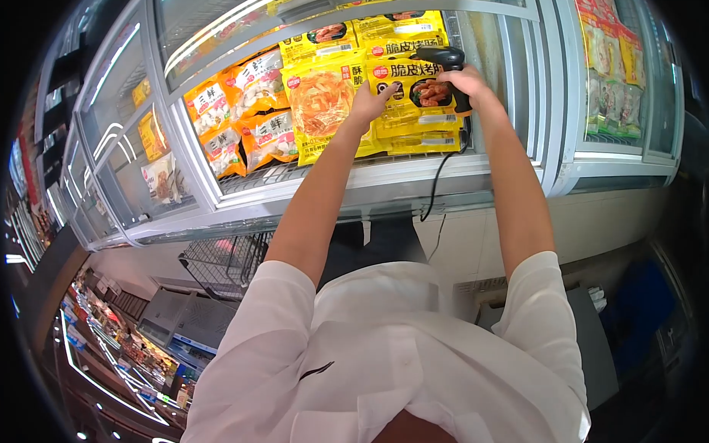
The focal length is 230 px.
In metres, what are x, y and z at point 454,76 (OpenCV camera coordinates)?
(0.174, -0.256, 0.327)

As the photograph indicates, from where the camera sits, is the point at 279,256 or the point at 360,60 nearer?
the point at 279,256

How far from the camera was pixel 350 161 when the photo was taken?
1.172ft

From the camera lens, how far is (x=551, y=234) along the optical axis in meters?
0.223

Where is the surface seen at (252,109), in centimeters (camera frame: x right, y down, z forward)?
(-36.6, -39.6, 70.6)

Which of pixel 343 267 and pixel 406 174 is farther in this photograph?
pixel 343 267

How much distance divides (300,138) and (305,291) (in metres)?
0.471

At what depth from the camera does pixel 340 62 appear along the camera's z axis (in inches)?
19.16

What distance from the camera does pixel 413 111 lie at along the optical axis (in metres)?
0.446

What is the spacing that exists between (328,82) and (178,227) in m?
0.682

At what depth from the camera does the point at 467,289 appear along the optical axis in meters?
1.847

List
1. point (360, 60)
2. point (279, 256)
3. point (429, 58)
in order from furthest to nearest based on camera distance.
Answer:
point (360, 60) > point (429, 58) > point (279, 256)

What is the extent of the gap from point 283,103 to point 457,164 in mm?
622

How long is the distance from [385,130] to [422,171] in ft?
0.484

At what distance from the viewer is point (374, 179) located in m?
0.394

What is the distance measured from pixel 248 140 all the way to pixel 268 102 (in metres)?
0.160

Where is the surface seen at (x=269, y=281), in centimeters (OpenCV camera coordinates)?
(-8.9, 6.2, 22.8)

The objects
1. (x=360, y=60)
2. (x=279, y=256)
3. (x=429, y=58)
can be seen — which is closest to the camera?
(x=279, y=256)

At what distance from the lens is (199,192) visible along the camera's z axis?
455 mm

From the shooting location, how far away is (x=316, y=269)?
28.4 cm

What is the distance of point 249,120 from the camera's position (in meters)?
0.722

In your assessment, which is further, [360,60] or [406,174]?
[360,60]

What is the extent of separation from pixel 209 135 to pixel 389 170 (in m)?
0.820
